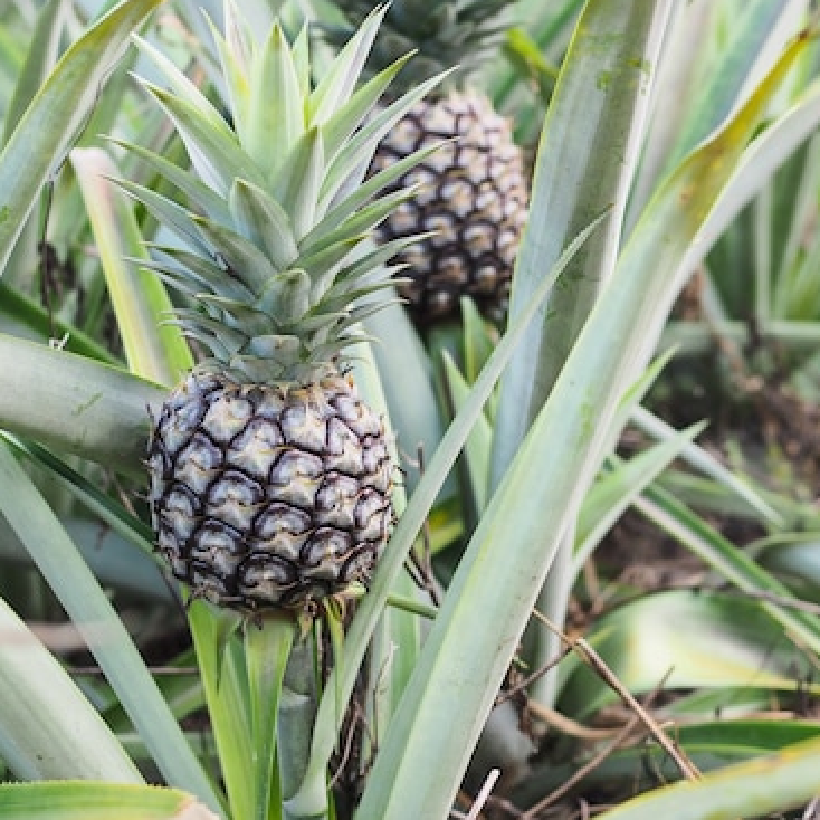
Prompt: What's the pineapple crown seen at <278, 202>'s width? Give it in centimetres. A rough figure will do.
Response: Roughly 12 centimetres

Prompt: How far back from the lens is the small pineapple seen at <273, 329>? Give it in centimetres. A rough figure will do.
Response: Roughly 84 centimetres

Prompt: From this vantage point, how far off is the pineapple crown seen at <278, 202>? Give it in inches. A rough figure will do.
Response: Roughly 32 inches

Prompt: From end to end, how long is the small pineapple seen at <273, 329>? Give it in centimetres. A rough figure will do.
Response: Roughly 25 centimetres

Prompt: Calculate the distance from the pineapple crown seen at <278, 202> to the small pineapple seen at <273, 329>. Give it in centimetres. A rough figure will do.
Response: Roughly 6 centimetres

